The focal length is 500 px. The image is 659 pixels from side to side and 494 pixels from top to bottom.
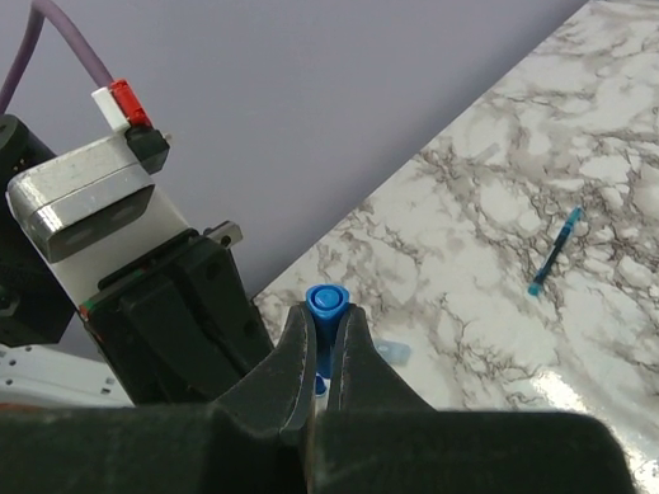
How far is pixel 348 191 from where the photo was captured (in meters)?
0.799

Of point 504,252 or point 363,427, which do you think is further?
point 504,252

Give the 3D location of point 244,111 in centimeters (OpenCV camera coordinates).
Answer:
(-11.4, -18.2, 67.7)

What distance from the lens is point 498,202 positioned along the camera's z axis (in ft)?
2.027

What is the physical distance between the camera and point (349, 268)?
2.303 feet

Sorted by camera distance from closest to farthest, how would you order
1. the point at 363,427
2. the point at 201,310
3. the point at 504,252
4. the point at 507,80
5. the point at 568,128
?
1. the point at 363,427
2. the point at 201,310
3. the point at 504,252
4. the point at 568,128
5. the point at 507,80

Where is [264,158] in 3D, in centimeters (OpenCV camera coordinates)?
(-9.2, -12.7, 72.0)

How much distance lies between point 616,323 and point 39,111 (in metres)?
0.656

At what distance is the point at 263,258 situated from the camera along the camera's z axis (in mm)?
806

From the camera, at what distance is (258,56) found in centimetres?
64.8

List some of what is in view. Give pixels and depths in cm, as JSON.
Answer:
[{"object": "round blue cap", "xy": [326, 300], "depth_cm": 13.6}]

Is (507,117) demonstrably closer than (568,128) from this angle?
No

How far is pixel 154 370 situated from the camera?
223mm

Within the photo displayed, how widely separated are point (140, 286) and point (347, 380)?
0.143 meters

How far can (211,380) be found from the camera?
0.716ft

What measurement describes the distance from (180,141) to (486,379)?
0.479m

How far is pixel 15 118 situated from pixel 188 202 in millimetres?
471

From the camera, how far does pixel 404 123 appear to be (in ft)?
2.543
